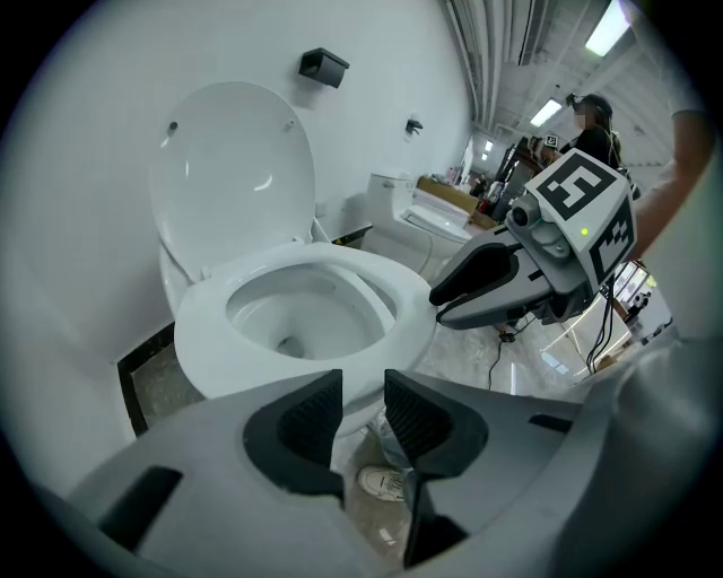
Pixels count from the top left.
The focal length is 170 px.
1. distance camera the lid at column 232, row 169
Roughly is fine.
267 millimeters.
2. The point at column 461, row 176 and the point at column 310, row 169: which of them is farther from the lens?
The point at column 461, row 176.
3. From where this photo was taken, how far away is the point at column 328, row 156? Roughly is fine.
798 millimeters.
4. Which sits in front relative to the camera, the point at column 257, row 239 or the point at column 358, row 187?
The point at column 257, row 239.
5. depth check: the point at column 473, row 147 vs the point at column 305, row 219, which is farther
The point at column 473, row 147.
